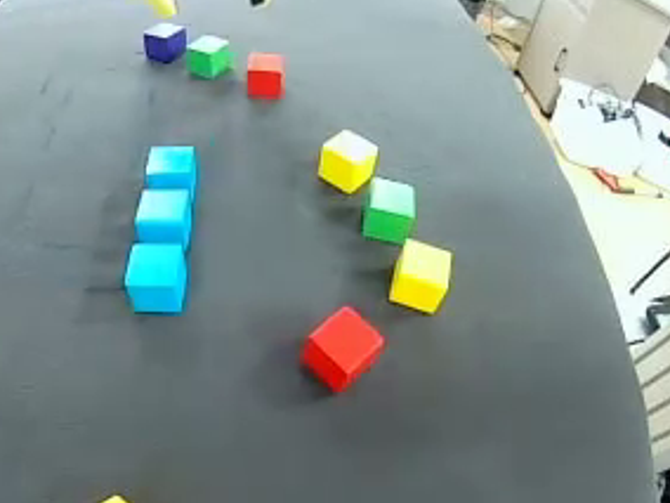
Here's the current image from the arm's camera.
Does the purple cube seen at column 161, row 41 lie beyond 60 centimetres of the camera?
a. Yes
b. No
b
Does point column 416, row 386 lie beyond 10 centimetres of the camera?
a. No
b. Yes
b
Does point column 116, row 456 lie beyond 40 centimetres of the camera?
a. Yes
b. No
b
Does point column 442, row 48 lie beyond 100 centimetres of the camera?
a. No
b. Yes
a
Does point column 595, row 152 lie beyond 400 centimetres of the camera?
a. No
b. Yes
a
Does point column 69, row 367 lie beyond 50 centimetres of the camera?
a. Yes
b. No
b
